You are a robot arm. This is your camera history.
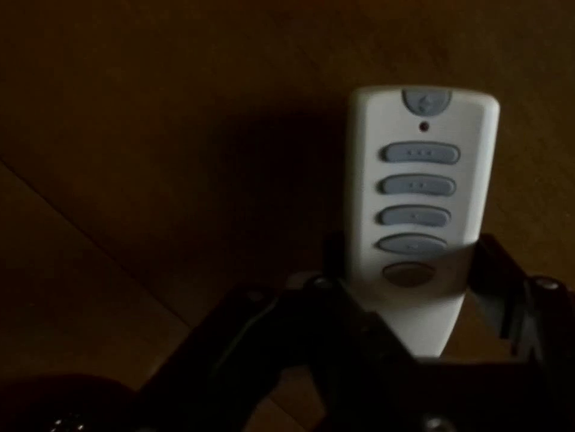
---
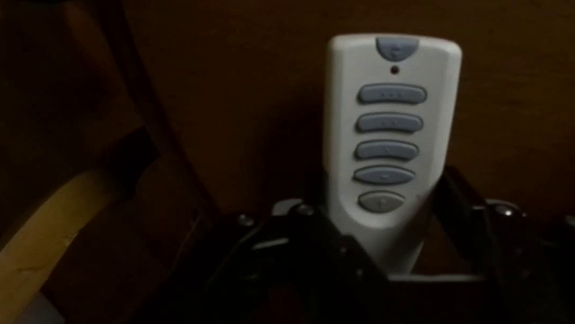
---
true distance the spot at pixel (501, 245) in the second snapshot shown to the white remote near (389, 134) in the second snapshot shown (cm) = 5.4
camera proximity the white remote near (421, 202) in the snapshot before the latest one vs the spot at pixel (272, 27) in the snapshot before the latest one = white remote near (421, 202) in the snapshot before the latest one
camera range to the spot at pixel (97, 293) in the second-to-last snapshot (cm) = 23.0
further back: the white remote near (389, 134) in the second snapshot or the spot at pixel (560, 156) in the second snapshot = spot at pixel (560, 156) in the second snapshot
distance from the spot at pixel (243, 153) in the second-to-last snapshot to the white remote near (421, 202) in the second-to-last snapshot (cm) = 8.3
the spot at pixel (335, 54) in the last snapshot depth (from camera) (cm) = 12.7
